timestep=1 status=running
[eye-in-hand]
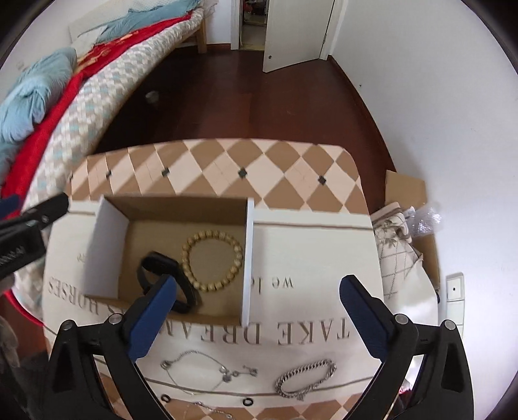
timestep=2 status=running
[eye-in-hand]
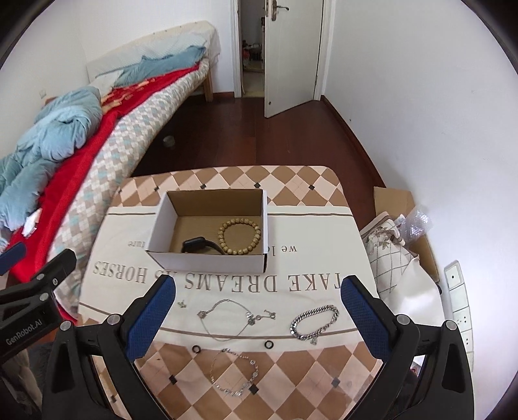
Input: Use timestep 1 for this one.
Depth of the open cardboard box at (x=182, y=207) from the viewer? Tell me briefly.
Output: Roughly 21.1 cm.
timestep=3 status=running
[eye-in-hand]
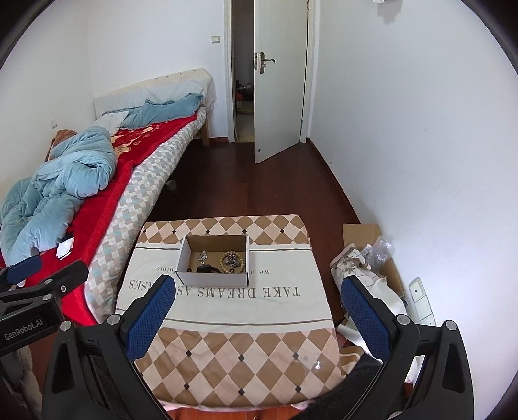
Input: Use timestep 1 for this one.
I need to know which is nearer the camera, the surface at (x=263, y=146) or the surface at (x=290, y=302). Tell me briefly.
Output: That would be the surface at (x=290, y=302).
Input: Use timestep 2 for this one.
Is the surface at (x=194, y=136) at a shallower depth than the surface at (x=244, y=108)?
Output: yep
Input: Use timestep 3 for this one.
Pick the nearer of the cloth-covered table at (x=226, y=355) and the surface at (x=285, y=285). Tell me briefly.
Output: The cloth-covered table at (x=226, y=355), by the look of it.
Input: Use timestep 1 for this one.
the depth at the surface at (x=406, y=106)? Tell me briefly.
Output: Its depth is about 64.0 cm.
